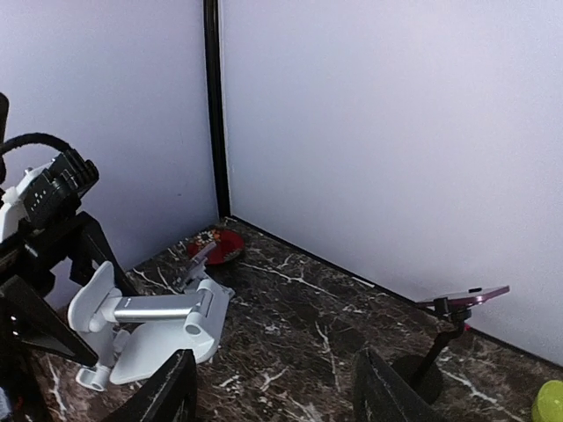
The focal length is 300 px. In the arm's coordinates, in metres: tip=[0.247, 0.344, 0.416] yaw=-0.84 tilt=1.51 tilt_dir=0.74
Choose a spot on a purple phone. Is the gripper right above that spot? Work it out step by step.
Purple phone: at (476, 296)
Where the gripper would land: below the image
Error right in the image ≈ 0.235 m
Error up in the image ≈ 0.150 m
Image right, in the arm's axes = (cos(yaw), sin(yaw)) = (cos(-0.84), sin(-0.84)) = (0.667, -0.745)
Image up, in the arm's axes = (-sin(yaw), cos(yaw)) = (0.745, 0.667)
Move = error right × image right + error up × image up = 0.235 × (0.667, -0.745) + 0.150 × (0.745, 0.667) = (0.268, -0.075) m
Target = tip + move = (0.247, 0.344) + (0.268, -0.075) = (0.515, 0.269) m
Length of the move = √(0.268² + (-0.075)²) = 0.278 m
Lined up (within 0.02 m)? 0.278 ≥ 0.02, so no
